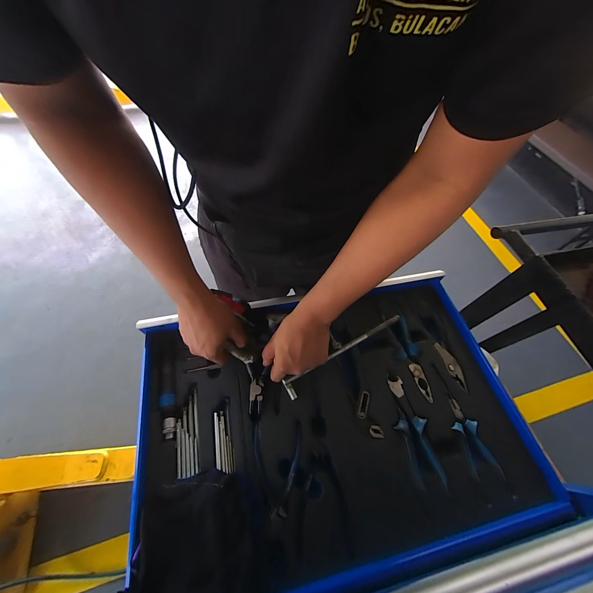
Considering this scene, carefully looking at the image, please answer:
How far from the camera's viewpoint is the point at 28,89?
21.6 centimetres

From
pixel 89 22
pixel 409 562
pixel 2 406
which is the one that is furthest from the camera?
pixel 2 406

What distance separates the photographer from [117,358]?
120.1 centimetres

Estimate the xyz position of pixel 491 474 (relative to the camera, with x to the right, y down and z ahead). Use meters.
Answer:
(0.291, 0.265, 0.380)

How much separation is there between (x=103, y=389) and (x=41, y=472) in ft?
1.217

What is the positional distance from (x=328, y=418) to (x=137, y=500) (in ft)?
0.932

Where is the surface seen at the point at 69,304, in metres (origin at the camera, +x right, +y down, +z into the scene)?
(-1.133, 0.040, 1.272)

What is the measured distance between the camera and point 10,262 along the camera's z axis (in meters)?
1.368

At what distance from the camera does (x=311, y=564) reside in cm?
32.6

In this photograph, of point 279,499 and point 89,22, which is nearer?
point 89,22

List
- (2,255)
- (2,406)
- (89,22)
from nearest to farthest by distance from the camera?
(89,22)
(2,406)
(2,255)

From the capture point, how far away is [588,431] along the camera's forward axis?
958 millimetres

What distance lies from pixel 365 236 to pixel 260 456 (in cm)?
35.3

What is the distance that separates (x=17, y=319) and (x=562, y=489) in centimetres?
190.0

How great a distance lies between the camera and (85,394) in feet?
3.634

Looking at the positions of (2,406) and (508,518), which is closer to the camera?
(508,518)

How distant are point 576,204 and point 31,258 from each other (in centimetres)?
305.5

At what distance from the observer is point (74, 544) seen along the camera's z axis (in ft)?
2.764

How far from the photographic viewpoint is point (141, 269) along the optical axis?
54.41 inches

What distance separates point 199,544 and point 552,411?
149.2 cm

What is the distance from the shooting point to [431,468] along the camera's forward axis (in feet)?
1.253

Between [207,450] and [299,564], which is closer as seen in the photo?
[299,564]

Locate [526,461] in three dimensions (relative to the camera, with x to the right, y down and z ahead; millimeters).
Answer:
(353, 254, 391)
